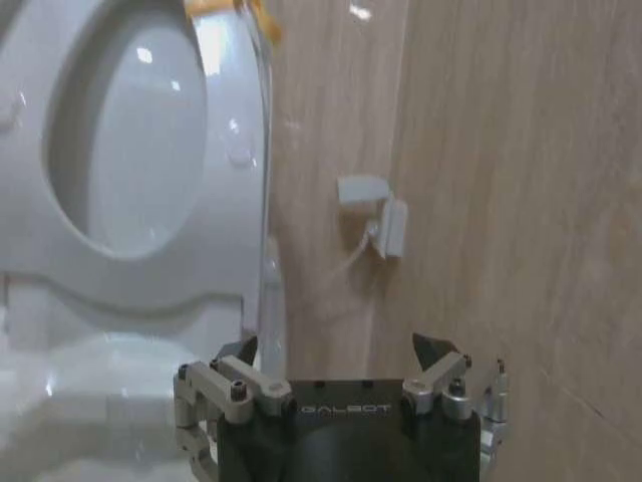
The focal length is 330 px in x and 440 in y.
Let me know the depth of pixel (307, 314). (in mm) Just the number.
733
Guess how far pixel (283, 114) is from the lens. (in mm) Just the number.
715
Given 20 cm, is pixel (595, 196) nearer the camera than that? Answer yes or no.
No
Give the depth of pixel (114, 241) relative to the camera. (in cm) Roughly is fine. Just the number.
45
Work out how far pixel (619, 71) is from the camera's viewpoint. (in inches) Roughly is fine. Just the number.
11
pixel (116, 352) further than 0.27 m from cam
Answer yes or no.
Yes
